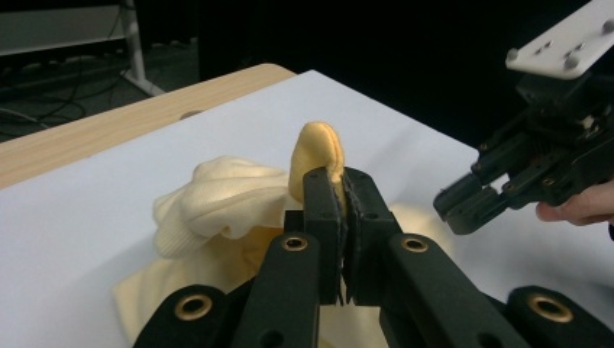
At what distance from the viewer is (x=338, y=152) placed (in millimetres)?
121

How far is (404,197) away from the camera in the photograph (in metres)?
0.36

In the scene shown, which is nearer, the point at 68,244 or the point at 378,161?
the point at 68,244

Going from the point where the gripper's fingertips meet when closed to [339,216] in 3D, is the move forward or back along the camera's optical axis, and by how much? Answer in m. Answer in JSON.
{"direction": "back", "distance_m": 0.031}

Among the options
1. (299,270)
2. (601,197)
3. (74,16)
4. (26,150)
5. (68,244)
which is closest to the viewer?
(299,270)

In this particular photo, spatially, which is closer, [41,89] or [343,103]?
[343,103]

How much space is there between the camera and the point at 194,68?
1.90 m

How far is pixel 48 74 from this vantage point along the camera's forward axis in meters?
1.60

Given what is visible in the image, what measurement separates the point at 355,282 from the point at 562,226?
1.375 ft

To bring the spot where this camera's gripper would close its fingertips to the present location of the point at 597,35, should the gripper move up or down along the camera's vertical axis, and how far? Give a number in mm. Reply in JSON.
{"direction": "up", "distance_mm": 92}

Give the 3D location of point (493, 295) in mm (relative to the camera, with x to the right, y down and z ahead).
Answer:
(170, 111, 286)

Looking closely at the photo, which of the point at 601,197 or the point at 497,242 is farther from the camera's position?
the point at 497,242

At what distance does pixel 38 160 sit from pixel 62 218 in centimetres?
11.6

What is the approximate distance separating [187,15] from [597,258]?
2.33m

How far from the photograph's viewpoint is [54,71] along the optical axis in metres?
1.62

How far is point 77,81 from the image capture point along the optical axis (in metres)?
1.60

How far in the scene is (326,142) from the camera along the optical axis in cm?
12.0

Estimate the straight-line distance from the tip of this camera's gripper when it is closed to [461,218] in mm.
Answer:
160

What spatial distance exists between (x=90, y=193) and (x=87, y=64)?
6.191 ft

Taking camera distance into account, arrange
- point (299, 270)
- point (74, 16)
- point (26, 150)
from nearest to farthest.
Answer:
point (299, 270) → point (26, 150) → point (74, 16)

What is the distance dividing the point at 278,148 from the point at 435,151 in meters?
0.23

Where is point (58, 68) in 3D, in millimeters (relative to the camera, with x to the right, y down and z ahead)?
(-1317, -558, 1652)

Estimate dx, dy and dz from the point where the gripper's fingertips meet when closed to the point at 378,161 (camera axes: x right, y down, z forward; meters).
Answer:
(0.083, -0.024, 0.293)

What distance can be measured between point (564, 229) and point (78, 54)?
2.18 metres

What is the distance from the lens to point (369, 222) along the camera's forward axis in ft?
0.26

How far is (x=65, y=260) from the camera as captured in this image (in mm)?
234

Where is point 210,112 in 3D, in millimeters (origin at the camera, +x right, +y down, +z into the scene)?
(-129, -82, 419)
